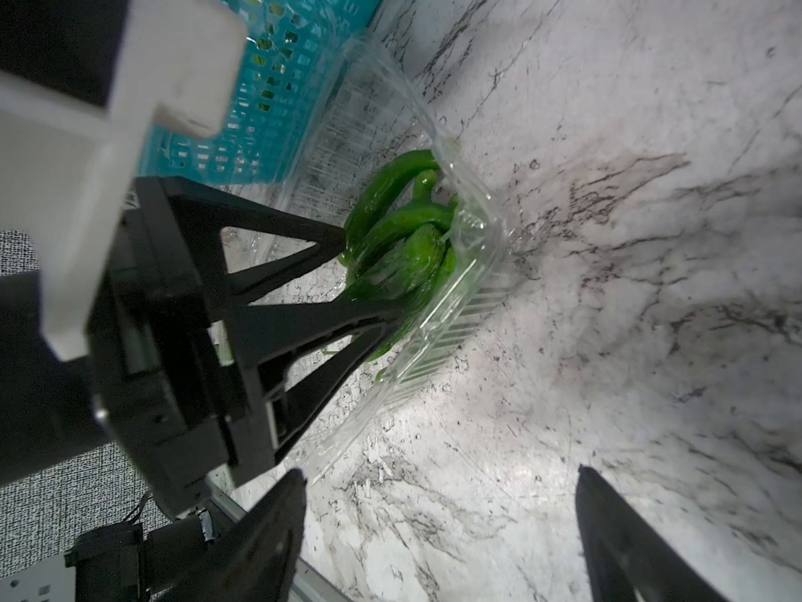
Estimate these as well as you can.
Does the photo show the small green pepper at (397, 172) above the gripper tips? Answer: Yes.
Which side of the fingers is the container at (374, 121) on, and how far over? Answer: Left: 4.8 cm.
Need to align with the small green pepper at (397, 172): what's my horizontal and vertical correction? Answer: Left: 2.3 cm, then up: 6.2 cm.
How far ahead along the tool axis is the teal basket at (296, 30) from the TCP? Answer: 19.9 cm.
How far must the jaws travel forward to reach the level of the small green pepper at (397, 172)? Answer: 12.2 cm.
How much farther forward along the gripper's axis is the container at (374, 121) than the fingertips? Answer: 19.7 cm.
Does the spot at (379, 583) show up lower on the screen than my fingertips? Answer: Yes.
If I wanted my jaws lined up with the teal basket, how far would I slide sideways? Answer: Left: 9.3 cm.
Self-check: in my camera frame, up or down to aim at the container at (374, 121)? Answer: Up.
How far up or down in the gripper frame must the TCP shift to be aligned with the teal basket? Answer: Up: 13.1 cm.
